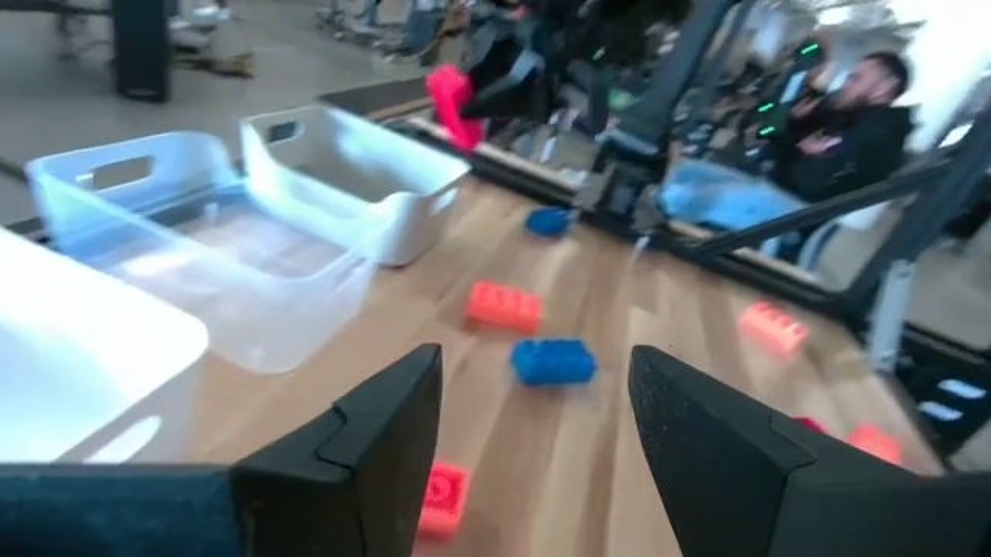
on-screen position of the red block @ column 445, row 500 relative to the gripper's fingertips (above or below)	below
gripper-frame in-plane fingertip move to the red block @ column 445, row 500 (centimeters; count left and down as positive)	[3.9, 14.4]
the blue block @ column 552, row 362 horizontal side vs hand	right
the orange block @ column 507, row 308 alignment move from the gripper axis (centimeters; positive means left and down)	[0.4, 11.8]
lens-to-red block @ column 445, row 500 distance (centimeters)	26.6
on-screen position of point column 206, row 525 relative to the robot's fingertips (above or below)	below
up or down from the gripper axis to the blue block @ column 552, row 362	down
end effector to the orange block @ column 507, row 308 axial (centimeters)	31.4
